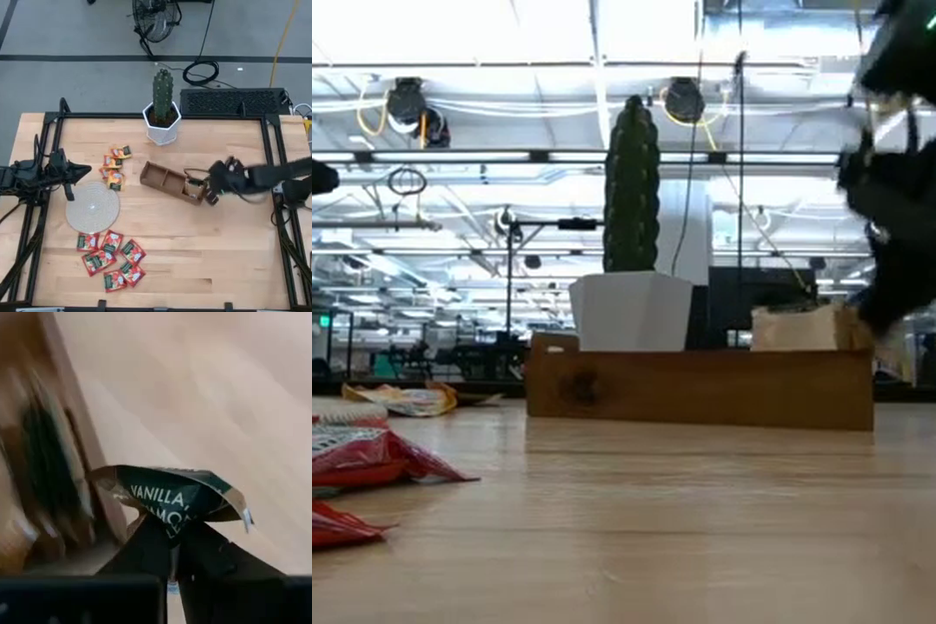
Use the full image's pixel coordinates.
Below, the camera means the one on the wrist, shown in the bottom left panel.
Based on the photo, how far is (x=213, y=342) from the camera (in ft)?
0.711

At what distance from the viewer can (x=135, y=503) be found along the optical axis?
10.0 cm

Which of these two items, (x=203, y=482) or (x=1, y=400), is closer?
(x=203, y=482)

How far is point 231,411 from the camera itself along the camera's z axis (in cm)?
19.9

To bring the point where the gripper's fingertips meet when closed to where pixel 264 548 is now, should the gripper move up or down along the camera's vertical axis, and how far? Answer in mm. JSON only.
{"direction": "down", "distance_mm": 29}

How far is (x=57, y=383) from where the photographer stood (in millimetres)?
200

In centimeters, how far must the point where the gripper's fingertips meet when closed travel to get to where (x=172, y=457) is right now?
8.1

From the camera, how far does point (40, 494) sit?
0.573 feet

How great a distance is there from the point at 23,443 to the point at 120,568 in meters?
0.152

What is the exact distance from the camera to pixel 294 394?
205mm

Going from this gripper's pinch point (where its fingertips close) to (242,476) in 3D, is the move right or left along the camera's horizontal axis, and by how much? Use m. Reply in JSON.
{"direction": "right", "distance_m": 0.050}

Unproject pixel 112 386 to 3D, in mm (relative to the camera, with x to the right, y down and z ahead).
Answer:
(-32, -58, 201)

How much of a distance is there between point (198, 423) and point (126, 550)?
13.9cm

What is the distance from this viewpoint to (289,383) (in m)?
0.208

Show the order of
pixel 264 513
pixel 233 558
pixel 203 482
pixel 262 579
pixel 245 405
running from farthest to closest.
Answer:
pixel 245 405
pixel 264 513
pixel 203 482
pixel 233 558
pixel 262 579

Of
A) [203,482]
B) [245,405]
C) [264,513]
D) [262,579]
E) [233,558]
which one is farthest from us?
[245,405]

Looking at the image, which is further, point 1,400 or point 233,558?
point 1,400

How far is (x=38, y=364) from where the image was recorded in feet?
0.670

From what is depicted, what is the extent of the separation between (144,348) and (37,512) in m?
0.141

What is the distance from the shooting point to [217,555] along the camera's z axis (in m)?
0.068

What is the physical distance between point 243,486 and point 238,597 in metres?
0.139

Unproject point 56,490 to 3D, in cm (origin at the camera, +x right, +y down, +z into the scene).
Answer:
(-6.3, 1.5, 17.6)

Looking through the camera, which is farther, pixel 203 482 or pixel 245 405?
pixel 245 405

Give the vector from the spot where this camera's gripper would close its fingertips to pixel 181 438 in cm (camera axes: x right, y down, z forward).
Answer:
(1.2, -3.9, 8.1)

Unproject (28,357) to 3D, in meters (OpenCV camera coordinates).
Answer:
(-0.096, -0.083, 0.206)

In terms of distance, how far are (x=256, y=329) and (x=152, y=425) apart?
11.7 cm
